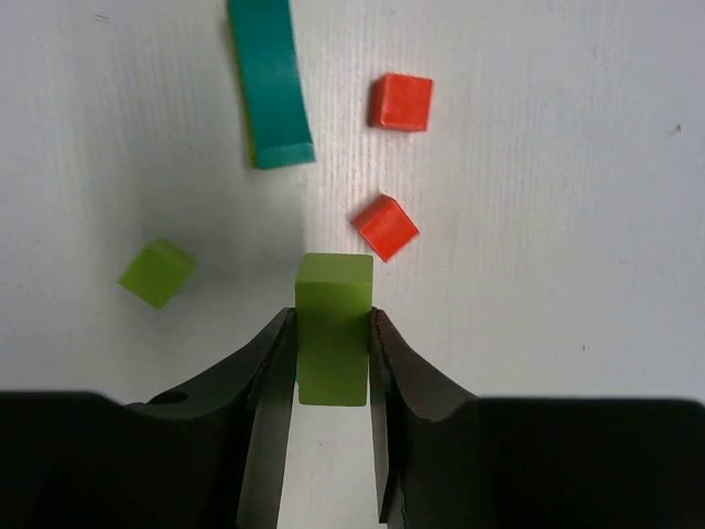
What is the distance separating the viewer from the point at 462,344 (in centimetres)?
28.2

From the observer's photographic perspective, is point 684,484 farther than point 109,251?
No

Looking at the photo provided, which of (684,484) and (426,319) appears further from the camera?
(426,319)

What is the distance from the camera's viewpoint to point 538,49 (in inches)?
9.48

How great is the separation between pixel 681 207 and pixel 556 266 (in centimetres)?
9.4

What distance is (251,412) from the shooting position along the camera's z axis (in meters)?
0.075

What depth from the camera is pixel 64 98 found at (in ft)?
0.688

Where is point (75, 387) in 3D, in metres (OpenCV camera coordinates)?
(-0.161, 0.067, 0.248)

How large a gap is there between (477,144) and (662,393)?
0.242m

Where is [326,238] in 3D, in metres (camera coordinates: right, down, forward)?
(-0.015, -0.019, 0.249)

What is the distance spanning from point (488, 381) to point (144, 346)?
22.0cm

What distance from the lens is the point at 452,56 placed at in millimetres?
234

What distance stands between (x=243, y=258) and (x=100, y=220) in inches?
3.02

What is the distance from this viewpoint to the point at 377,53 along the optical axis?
228 mm

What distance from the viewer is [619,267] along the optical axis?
28.6 centimetres

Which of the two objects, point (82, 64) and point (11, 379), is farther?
point (11, 379)

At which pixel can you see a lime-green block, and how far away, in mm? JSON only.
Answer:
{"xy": [333, 320], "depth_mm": 140}

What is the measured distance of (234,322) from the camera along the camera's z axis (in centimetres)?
25.3
